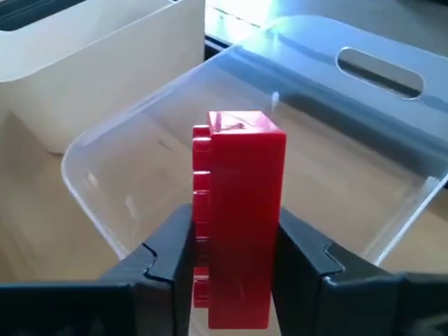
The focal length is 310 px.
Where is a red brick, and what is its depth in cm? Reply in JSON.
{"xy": [238, 198], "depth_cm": 8.3}
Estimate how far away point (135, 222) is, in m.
0.220
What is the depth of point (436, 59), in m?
0.175
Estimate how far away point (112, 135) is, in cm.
27.9
